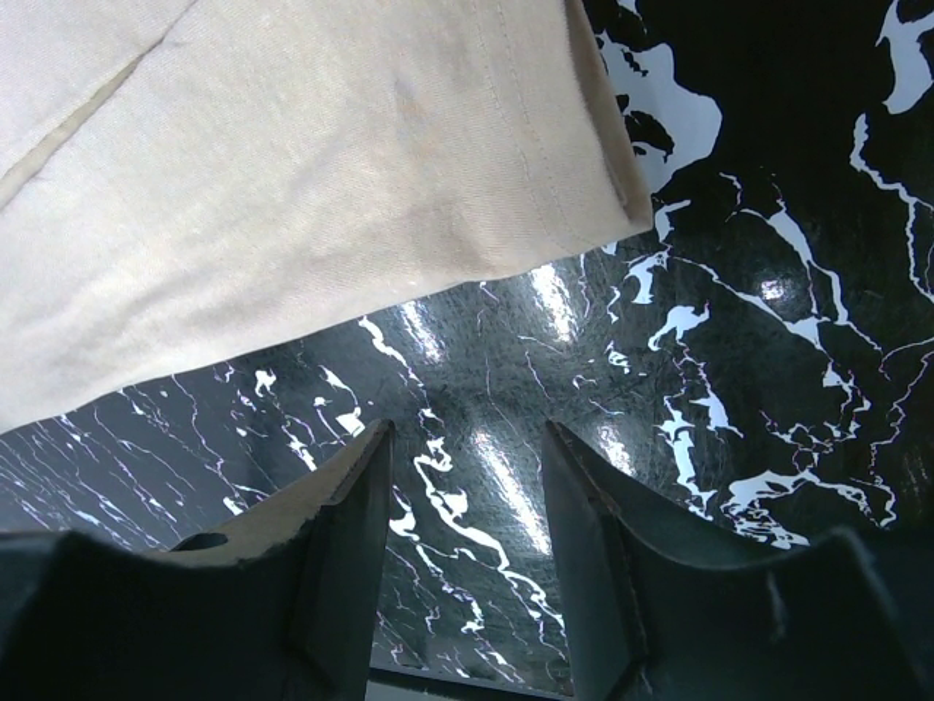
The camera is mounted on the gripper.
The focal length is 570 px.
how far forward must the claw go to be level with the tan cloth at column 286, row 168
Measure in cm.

8.4

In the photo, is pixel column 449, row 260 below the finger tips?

no

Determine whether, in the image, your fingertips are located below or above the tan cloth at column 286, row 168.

below

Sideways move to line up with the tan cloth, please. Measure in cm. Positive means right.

-5.8

